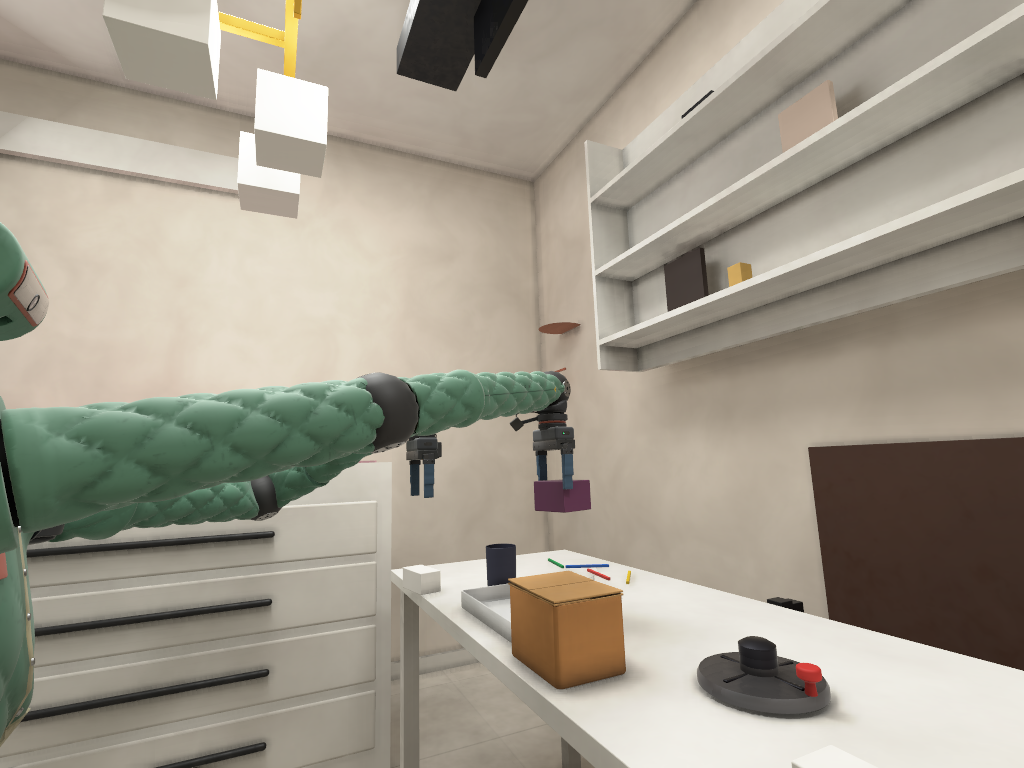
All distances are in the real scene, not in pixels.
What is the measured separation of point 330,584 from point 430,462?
37.70 inches

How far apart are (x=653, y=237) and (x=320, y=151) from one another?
1.124 metres

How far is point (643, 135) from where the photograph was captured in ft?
7.159

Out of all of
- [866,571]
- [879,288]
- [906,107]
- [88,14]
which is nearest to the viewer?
[906,107]

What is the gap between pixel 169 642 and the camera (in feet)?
5.122

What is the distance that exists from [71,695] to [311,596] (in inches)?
26.02

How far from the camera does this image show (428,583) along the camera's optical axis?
1.365 metres

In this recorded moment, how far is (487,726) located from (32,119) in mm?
3367

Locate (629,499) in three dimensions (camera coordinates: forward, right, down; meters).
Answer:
(2.438, 0.566, 0.556)

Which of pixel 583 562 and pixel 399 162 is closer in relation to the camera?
pixel 583 562

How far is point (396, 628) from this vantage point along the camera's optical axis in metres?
2.676

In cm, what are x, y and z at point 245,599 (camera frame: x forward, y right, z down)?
(166.2, -87.4, 70.7)

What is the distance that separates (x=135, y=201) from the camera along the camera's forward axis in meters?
2.476

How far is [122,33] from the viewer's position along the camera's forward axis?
91.9cm

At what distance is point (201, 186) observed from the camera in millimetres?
2590

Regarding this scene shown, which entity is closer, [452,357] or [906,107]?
[906,107]

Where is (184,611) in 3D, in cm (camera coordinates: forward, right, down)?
(157.2, -101.6, 70.6)

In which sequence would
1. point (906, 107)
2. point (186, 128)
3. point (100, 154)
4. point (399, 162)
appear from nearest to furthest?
point (906, 107) → point (100, 154) → point (186, 128) → point (399, 162)

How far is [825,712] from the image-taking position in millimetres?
667

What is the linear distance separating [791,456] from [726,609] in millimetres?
758

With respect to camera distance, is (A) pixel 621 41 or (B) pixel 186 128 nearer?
(A) pixel 621 41

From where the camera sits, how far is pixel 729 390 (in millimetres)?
1925

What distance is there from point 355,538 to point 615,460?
1.313 metres
